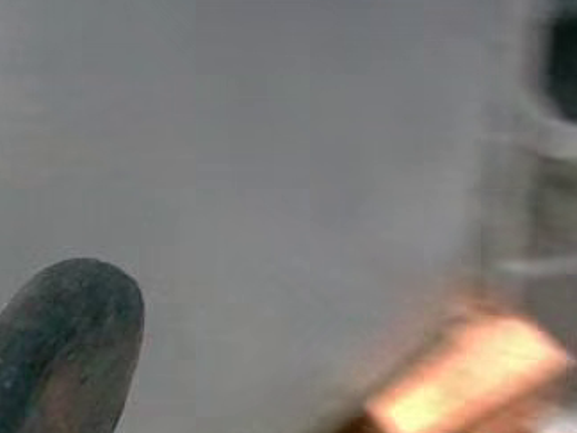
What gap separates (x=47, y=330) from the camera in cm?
7.7

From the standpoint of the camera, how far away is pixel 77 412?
80 millimetres

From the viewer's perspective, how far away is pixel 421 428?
0.67m

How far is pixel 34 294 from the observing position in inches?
3.36

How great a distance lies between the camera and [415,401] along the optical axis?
0.69 meters

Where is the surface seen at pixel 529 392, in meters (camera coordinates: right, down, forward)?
(0.251, 0.183, 0.731)

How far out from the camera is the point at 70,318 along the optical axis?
0.270 feet

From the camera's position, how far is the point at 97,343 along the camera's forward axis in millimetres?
87

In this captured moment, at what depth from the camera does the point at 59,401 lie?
0.243 ft

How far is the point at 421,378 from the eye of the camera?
715 mm
